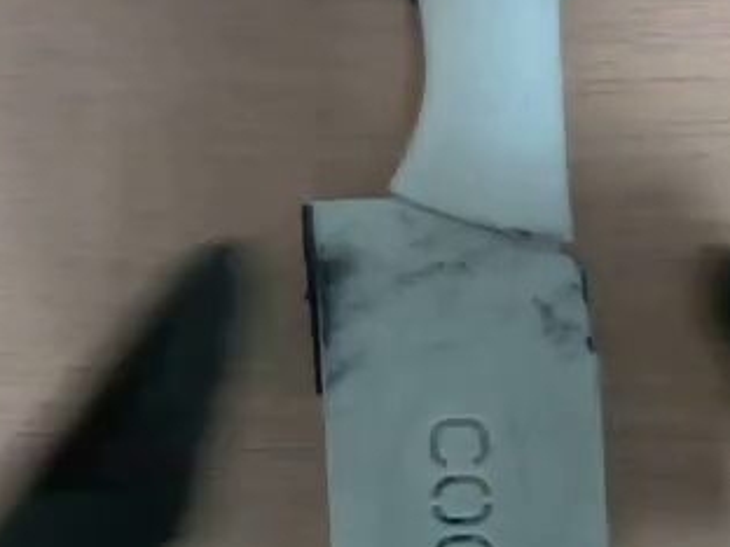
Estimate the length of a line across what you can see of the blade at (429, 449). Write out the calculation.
True size ≈ 4.3 cm
Endpoints: (328, 456), (599, 438)
Apparent size = √((599 − 328)² + (456 − 438)²) = 272 px
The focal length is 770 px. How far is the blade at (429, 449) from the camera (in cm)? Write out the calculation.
Distance = focal length × true size ÷ apparent size = 770 × 4.3 ÷ 272 = 12.2 cm
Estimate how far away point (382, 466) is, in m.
0.120
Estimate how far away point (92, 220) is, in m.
0.146
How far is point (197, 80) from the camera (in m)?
0.151
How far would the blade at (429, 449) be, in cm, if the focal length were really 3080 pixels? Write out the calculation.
Distance = focal length × true size ÷ apparent size = 3080 × 4.3 ÷ 272 = 48.7 cm
